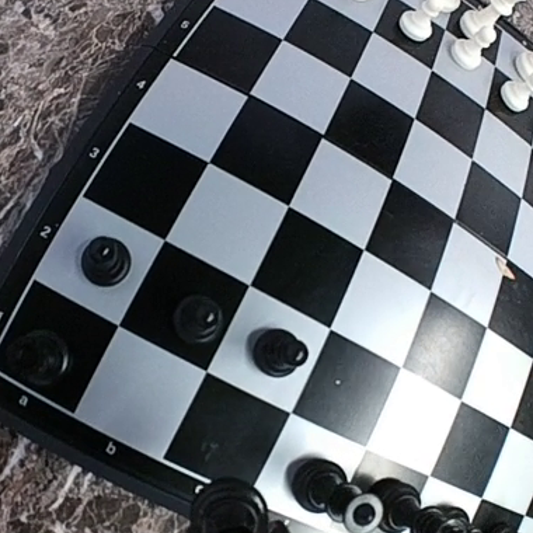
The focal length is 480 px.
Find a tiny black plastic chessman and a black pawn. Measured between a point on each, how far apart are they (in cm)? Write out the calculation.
Tiny black plastic chessman: at (37, 358), depth ≈ 13.7 cm
Black pawn: at (105, 262), depth ≈ 14.4 cm
Offset across the image ≈ 3.5 cm
Depth offset = 14.4 − 13.7 = 0.7 cm
Straight-line distance = √(offset across the image² + depth offset²) = √(3.5² + 0.7²) = 3.6 cm
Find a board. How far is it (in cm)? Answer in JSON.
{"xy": [292, 164], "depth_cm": 16.8}
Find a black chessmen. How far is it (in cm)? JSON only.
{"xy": [320, 487], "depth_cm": 14.2}
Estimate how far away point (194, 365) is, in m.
0.152
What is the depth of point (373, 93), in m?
0.180
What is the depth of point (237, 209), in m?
0.162
